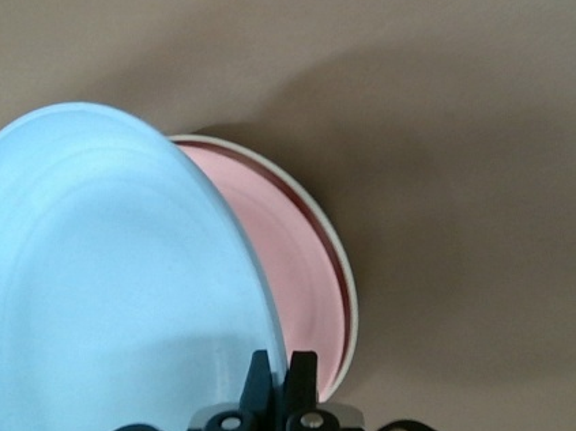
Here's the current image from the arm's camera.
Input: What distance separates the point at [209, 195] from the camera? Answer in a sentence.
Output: The point at [209, 195] is at a depth of 0.156 metres.
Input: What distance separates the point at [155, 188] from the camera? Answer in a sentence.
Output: The point at [155, 188] is at a depth of 0.190 metres.
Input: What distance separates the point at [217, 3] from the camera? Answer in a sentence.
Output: The point at [217, 3] is at a depth of 0.298 metres.
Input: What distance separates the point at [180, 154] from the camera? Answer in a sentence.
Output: The point at [180, 154] is at a depth of 0.165 metres.
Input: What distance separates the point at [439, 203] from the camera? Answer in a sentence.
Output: The point at [439, 203] is at a depth of 0.275 metres.
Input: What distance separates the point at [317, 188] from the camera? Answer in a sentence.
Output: The point at [317, 188] is at a depth of 0.302 metres.
